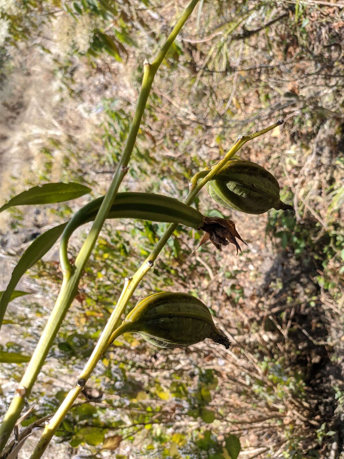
Estimate the camera's range to the dried petal located at x=220, y=232.
The dried petal located at x=220, y=232 is at a depth of 7.8 in.
The ribbed seed capsule located at x=173, y=320 is how far from the camera?
Measured from the camera, the ribbed seed capsule located at x=173, y=320 is 7.3 in away.
Taking depth into account, what's the distance between the spot at pixel x=153, y=323 and the ribbed seed capsule located at x=173, y=320?
A string stretched from the spot at pixel x=153, y=323 to the ribbed seed capsule located at x=173, y=320 would measure 0.4 in.
What is the depth value of the spot at pixel x=200, y=331?
The spot at pixel x=200, y=331 is at a depth of 7.7 in.
What's the depth of the spot at pixel x=183, y=338 in this frame?
The estimated depth of the spot at pixel x=183, y=338 from the camera is 7.5 in.
